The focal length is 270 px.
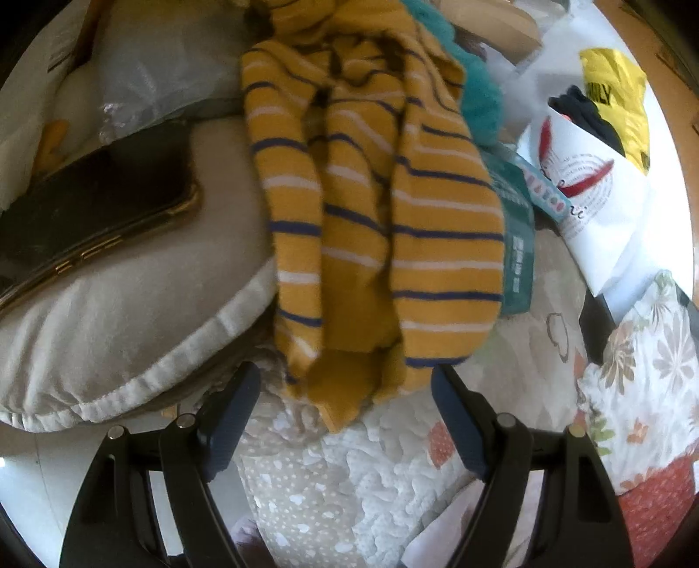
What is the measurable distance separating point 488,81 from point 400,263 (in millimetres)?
307

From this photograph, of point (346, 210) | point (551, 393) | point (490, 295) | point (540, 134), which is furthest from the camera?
point (540, 134)

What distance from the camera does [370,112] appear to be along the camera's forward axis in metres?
0.130

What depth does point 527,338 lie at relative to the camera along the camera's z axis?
1.095 ft

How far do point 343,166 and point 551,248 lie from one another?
1.688 feet

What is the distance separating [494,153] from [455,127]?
222mm

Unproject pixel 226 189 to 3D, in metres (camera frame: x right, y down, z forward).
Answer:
(-0.054, -0.046, 0.107)

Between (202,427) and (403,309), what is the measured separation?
0.119 m

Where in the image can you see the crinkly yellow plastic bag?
(614, 94)

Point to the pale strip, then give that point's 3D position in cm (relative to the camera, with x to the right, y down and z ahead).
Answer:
[546,192], at (36.6, -18.2, 36.5)

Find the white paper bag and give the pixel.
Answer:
(586,192)

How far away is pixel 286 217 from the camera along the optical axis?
0.109m

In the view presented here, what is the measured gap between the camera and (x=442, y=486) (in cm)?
18.6

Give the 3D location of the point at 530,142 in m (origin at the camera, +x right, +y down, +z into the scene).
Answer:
(0.396, -0.323, 0.409)

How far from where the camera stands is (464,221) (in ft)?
0.530

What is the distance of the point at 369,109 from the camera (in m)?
0.129

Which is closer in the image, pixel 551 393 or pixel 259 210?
pixel 259 210

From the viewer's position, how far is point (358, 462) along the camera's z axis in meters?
0.177

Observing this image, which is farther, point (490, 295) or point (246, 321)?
point (490, 295)

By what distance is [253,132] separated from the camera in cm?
10.7

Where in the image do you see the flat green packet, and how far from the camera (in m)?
(518, 245), 0.289 m
